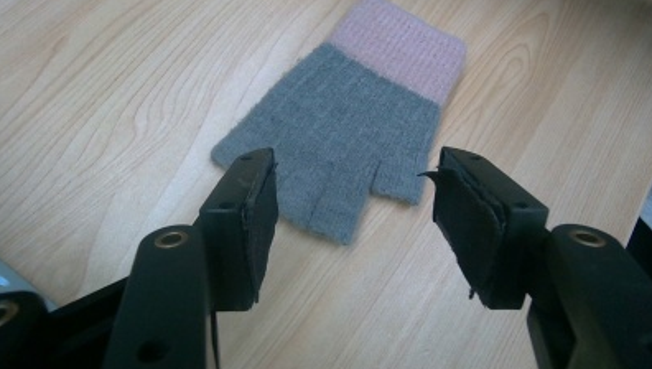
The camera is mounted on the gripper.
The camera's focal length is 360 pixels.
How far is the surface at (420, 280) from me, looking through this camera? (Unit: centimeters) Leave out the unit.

19.8

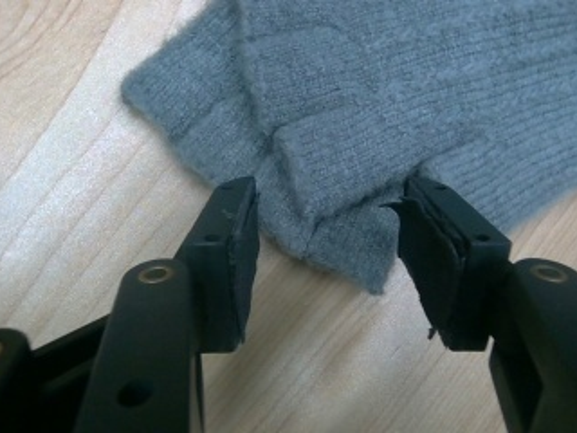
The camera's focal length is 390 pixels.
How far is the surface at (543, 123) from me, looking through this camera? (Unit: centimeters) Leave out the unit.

11.0

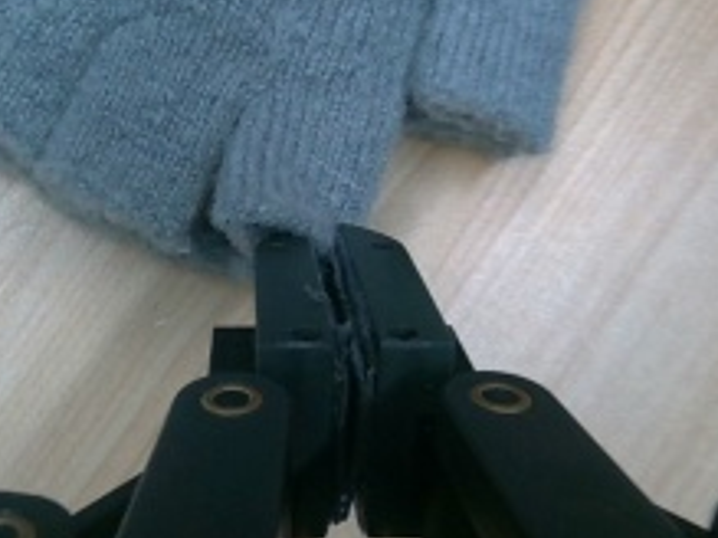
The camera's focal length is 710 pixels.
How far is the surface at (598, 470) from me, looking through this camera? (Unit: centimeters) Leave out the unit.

6.8

